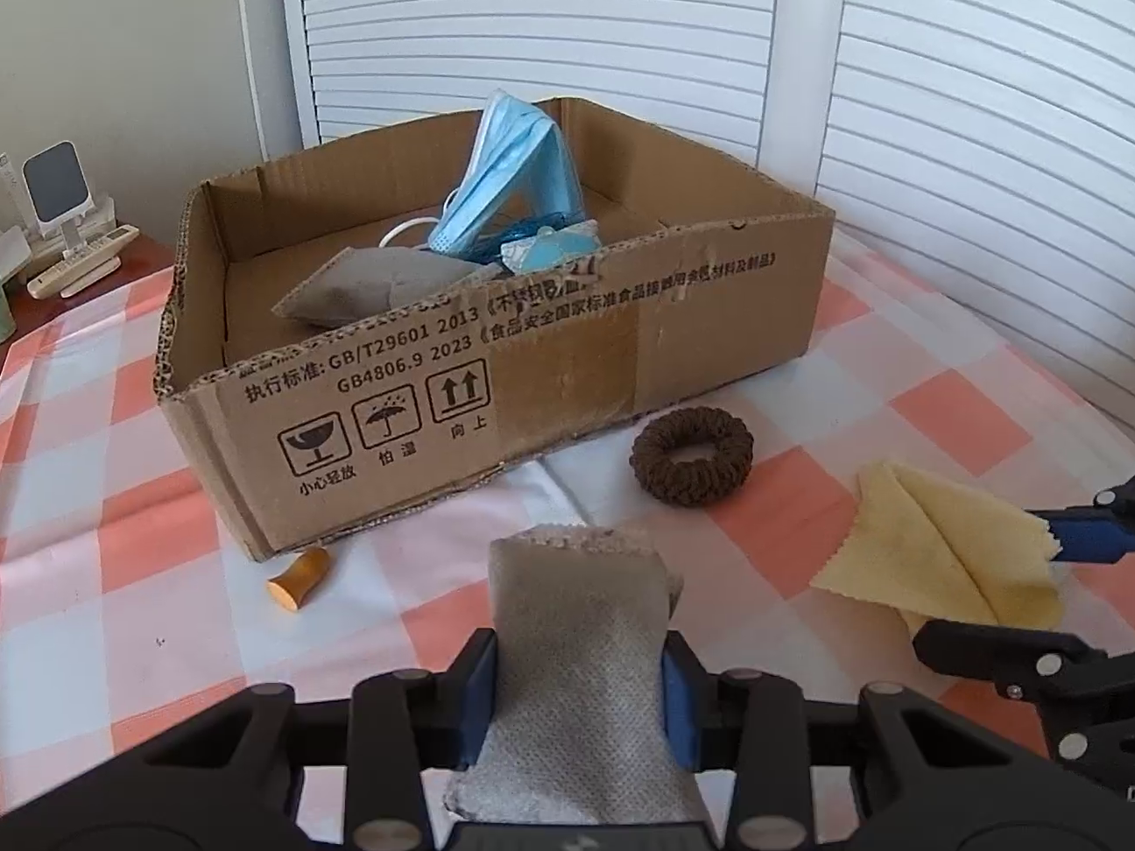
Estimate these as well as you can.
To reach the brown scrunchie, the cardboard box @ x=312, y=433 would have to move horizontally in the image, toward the right.
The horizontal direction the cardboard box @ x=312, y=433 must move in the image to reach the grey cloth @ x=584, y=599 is right.
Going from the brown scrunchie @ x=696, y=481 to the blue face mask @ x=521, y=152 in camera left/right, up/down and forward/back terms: 7 cm left, 16 cm up and 6 cm forward.
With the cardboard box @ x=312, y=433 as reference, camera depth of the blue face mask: farther.
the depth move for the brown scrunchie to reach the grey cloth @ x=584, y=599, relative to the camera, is closer
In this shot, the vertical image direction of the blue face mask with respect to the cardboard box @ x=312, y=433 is up.
